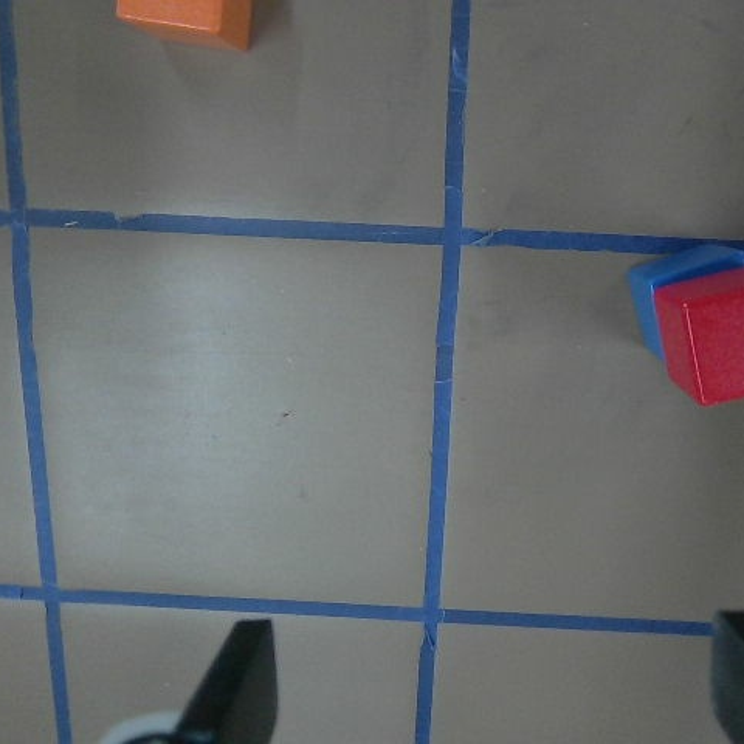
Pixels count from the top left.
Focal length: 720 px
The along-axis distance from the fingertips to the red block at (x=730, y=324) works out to 163 millimetres.
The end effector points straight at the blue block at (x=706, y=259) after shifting 124 millimetres to the right and 96 millimetres up.
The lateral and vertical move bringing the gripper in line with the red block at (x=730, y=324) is 118 millimetres to the right and 65 millimetres up.
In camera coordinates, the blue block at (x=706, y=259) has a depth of 364 millimetres.
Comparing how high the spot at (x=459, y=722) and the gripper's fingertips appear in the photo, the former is lower.
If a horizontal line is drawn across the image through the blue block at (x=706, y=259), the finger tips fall below it.
